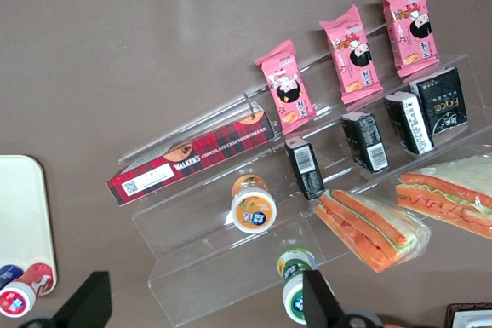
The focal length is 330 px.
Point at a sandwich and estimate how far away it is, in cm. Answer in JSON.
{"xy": [384, 236], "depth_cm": 32.3}
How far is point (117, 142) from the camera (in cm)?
55.4
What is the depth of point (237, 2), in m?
0.51
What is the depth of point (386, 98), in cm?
43.0
